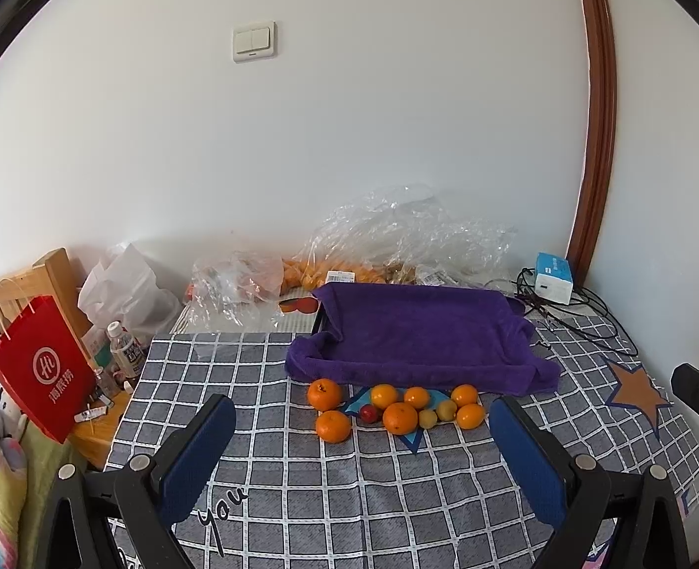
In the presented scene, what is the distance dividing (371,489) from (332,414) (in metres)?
0.10

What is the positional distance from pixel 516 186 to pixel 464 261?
0.23 m

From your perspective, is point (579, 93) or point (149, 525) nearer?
point (149, 525)

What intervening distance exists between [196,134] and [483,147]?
0.62 m

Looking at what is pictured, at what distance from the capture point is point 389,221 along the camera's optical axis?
61.2 centimetres

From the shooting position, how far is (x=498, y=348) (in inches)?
17.15

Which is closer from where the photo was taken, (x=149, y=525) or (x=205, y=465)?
(x=149, y=525)

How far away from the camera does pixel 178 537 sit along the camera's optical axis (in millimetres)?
193

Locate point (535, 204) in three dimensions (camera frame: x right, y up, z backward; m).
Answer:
(0.454, 0.207, -0.632)

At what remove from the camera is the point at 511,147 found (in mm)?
568

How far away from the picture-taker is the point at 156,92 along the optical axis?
1.550 feet

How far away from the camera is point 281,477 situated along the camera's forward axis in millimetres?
275

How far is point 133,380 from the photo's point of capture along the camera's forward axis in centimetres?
47.8

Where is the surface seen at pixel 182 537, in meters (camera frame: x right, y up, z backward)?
(-0.179, -0.253, -0.195)

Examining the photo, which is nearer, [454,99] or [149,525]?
[149,525]

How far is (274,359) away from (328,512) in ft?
0.80

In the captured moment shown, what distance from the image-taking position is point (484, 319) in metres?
0.51

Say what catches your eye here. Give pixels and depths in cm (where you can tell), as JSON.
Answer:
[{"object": "checked tablecloth", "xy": [348, 500], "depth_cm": 25.1}, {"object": "bottle", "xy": [125, 349], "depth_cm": 45.8}, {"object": "wooden chair", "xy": [31, 283]}, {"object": "red paper bag", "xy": [40, 367]}, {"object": "purple towel", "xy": [417, 335], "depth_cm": 47.7}]
